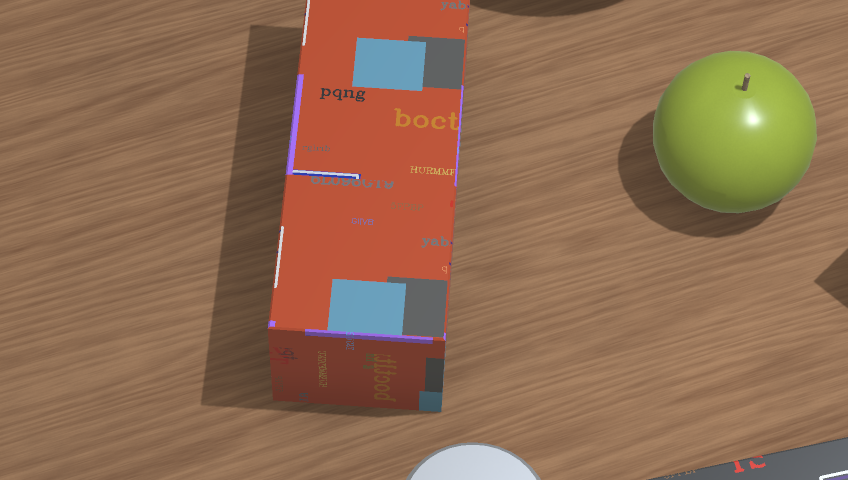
How far is point (368, 57) from the box at (370, 205) (centimeters)? A rough figure will do. Format: JSON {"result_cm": 8}
distance point (539, 466) and point (384, 231)
[centimeters] A rough figure will do. Format: JSON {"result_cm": 12}
Distance of the box at (370, 205) from the lens (centimeters)? A rough figure will do. Format: JSON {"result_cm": 101}
What distance separates point (804, 386) from the camera (centimeters)? A rough figure will do. Format: JSON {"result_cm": 105}
From where this photo was taken, how far away is point (178, 71) (centimeters)? A rough figure will do. Format: JSON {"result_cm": 113}
